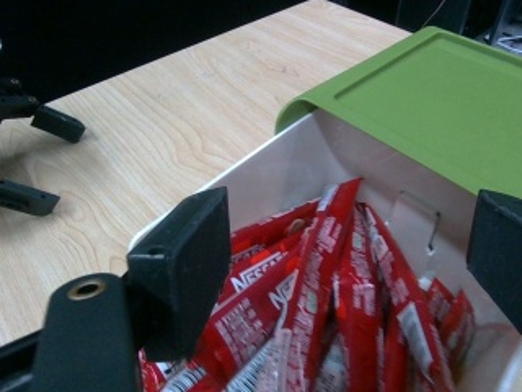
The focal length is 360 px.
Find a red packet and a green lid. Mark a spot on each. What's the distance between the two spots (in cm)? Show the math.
Red packet: at (410, 306), depth ≈ 14.4 cm
Green lid: at (513, 126), depth ≈ 16.9 cm
Gap in the image plane ≈ 9.6 cm
Depth gap = 16.9 - 14.4 = 2.5 cm
Total distance = √(gap in the image plane² + depth gap²) = √(9.6² + 2.5²) = 9.9 cm
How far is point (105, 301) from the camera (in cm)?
5.9
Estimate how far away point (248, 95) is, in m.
0.412
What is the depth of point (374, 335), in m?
0.147
